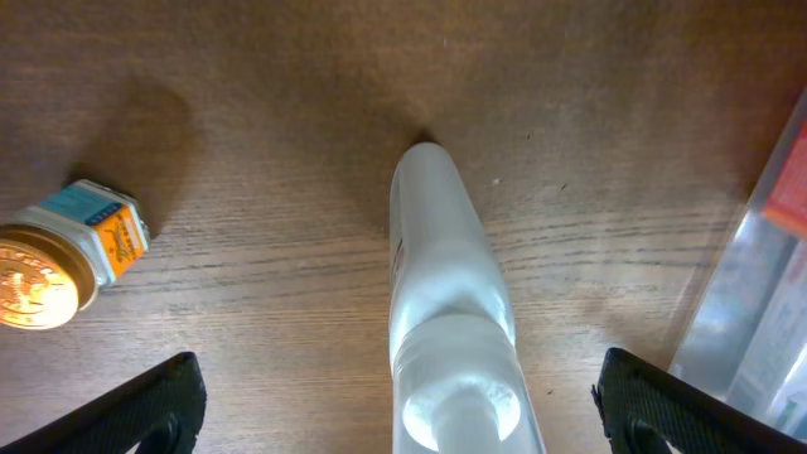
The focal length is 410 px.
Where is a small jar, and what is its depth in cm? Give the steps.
Position in the image: (73, 240)
Edges: (38, 204), (89, 303)
Size in the image = √((89 − 38)² + (303 − 204)²) = 111 px
True size ≈ 4.0 cm
Distance = focal length × true size / size in the image = 410 × 4.0 / 111 = 14.8 cm
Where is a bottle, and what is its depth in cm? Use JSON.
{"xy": [463, 407], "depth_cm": 7.9}
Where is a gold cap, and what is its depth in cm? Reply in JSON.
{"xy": [48, 288], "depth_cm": 14.3}
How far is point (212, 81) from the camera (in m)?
0.164
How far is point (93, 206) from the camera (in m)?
0.164
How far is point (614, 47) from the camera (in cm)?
16.1
